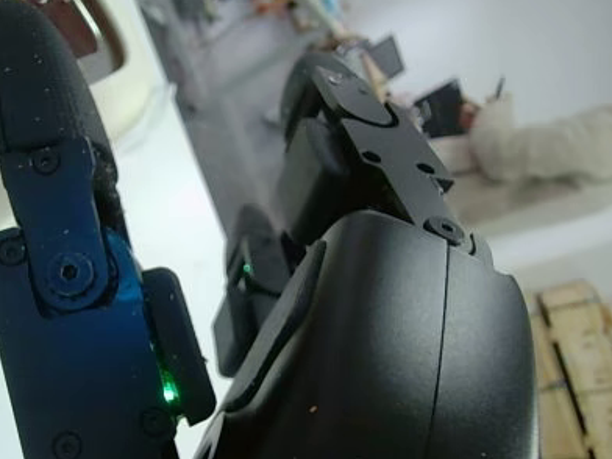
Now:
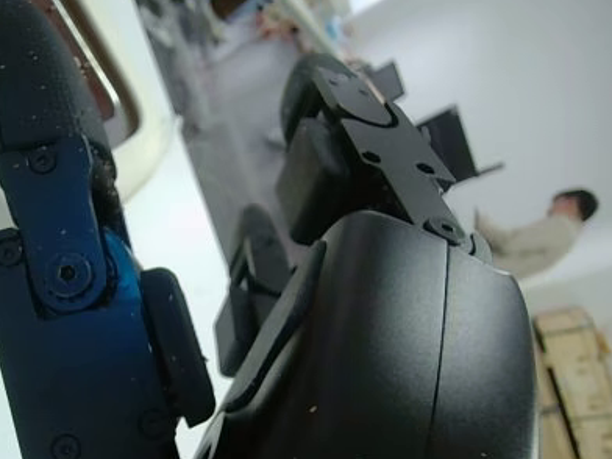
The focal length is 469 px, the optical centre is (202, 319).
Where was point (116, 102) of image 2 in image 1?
[97, 36]
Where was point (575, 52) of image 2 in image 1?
[577, 20]
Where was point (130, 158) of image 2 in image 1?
[112, 97]
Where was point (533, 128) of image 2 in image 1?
[535, 100]
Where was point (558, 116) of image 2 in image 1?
[561, 87]
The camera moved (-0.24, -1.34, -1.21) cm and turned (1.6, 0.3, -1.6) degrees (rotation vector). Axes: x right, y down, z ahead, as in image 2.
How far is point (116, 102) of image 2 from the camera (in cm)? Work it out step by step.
Match in image 1: (97, 36)
Lens distortion: small
Corrected for the turn = (97, 36) rotated by (-1.6, -0.3, 1.6) degrees = (104, 50)
Disparity in y = 50 - 102 = -52 px
Pixels from centre = 50 - 319 = -269 px
Depth = (focal length * move down - pixels from centre * move ahead) / disparity = (469 * (-1.34) - (-269) * (-1.21)) / (-52) = (-628.46 - 325.49) / (-52) = -953.95 / (-52) = 18.3 cm
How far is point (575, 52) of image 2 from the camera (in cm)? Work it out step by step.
Match in image 1: (577, 20)
Lens distortion: too large to triangulate
Depth: about 278.2 cm
